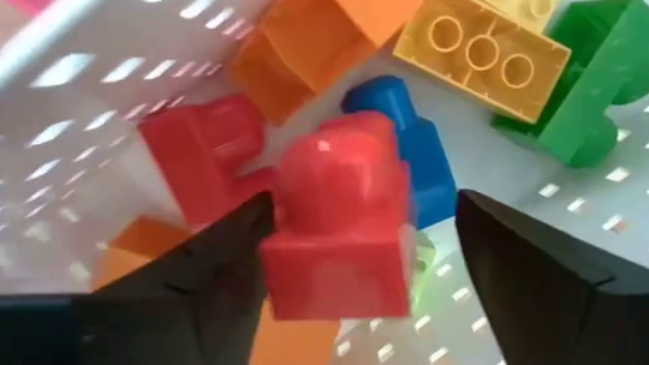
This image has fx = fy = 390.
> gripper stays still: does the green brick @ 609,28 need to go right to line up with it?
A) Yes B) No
B
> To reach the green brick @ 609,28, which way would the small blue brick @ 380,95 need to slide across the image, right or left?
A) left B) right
B
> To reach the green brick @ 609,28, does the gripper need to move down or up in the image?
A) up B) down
A
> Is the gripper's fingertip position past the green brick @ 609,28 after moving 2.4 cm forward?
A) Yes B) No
B
